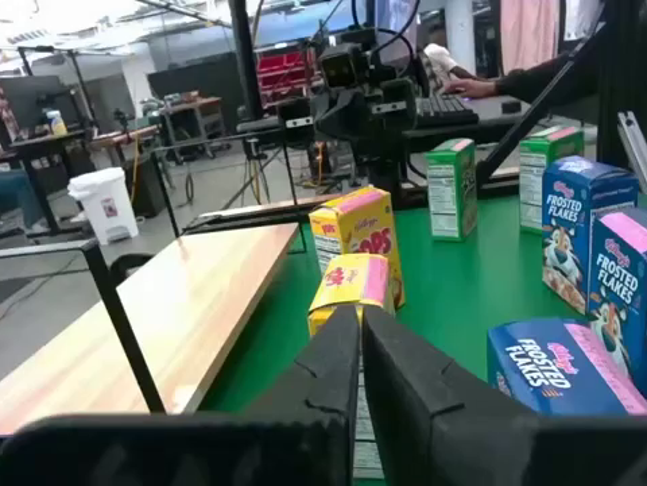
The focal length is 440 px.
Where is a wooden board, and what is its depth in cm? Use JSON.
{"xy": [190, 294], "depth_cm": 46.8}
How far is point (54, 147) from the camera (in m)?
3.848
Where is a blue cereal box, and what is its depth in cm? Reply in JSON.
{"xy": [589, 188], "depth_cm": 34.5}
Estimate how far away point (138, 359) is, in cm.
25.3
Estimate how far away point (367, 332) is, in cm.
9.0
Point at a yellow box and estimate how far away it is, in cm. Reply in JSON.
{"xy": [352, 224], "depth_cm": 39.3}
